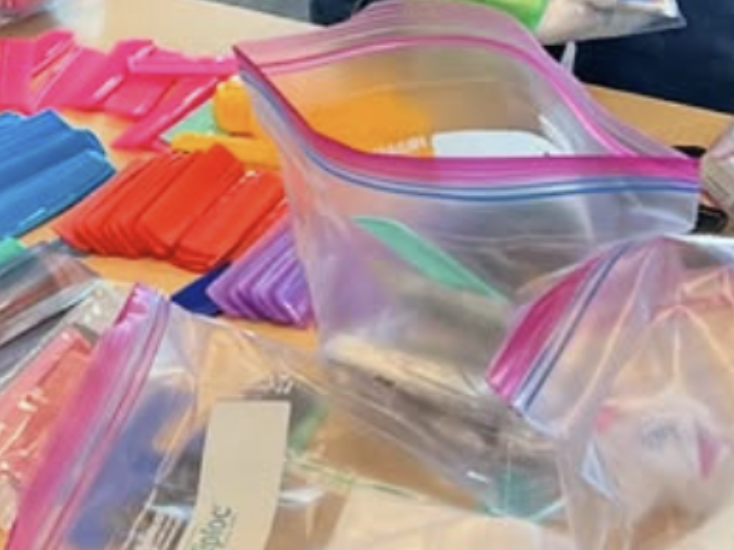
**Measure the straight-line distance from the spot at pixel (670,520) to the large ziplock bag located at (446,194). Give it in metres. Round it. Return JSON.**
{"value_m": 0.2}

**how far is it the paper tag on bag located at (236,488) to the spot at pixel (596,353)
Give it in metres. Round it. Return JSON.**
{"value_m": 0.2}

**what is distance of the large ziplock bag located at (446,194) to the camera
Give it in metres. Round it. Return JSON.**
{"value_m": 1.3}

